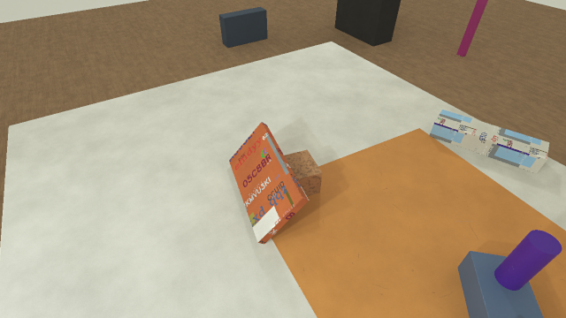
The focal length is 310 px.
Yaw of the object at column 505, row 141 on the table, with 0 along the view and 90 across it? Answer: 54°
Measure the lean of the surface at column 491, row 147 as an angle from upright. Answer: 0°
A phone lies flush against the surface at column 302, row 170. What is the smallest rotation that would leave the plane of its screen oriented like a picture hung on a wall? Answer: 90°
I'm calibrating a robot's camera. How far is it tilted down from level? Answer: 42°
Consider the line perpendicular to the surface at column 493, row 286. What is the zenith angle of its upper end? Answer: 0°
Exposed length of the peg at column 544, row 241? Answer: 5.9 centimeters
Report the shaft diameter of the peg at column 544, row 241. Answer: 2.2 centimeters
